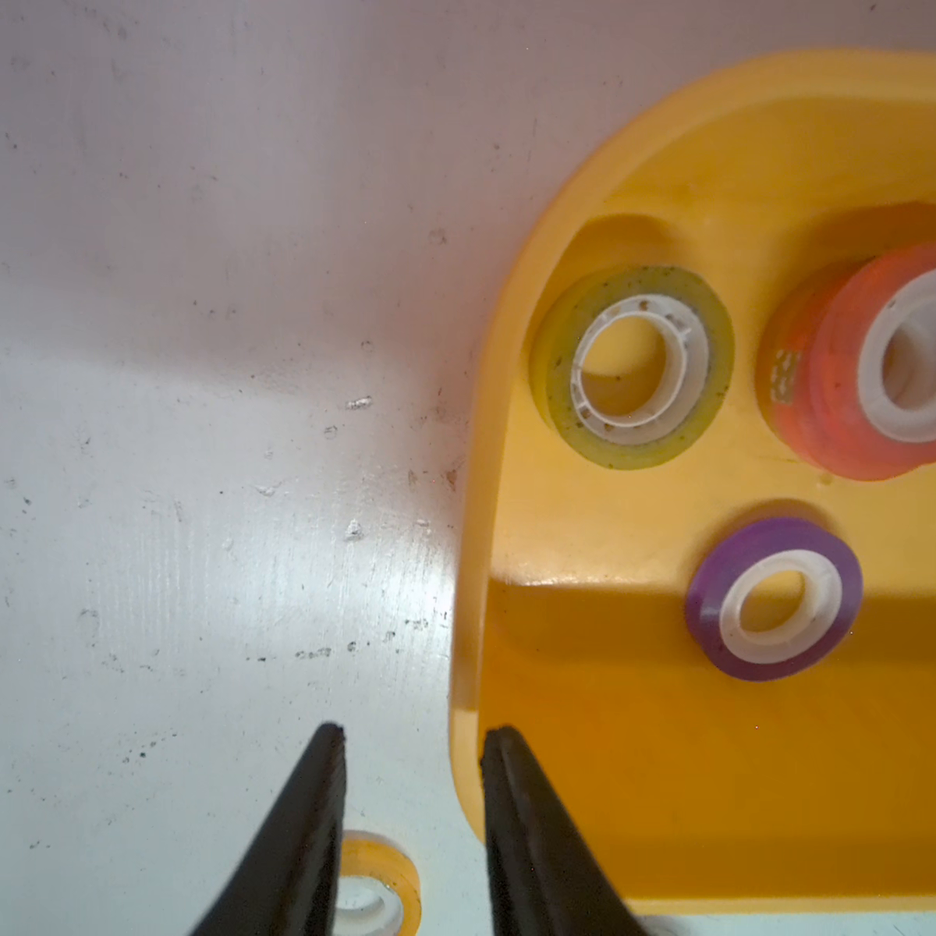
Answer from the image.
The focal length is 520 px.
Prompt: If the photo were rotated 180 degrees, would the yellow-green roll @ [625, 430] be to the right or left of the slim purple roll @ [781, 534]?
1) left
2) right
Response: 2

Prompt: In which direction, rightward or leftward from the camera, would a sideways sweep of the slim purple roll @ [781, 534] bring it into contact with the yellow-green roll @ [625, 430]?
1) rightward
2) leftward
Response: 2

